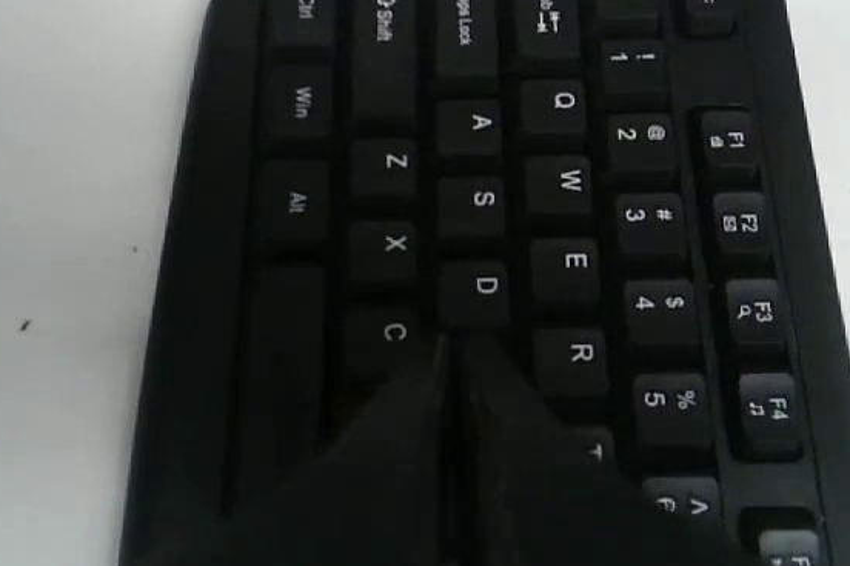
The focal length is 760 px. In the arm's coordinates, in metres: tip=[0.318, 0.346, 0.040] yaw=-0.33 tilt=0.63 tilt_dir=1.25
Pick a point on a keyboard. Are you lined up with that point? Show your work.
Keyboard: at (548, 154)
Spot straight below the gripper: (448, 425)
Error right in the picture ~ 0.021 m
Error up in the picture ~ 0.059 m
Picture right, in the arm's axes = (cos(yaw), sin(yaw)) = (cos(-0.33), sin(-0.33)) = (0.946, -0.324)
Picture up, in the arm's axes = (-sin(yaw), cos(yaw)) = (0.324, 0.946)
Move = error right * picture right + error up * picture up = 0.021 * (0.946, -0.324) + 0.059 * (0.324, 0.946) = (0.039, 0.049) m
New position = tip + move = (0.318, 0.346) + (0.039, 0.049) = (0.357, 0.395) m
Distance to move = sqrt(0.039**2 + 0.049**2) = 0.063 m
Lined up (within 0.02 m)? 0.063 >= 0.02, so no
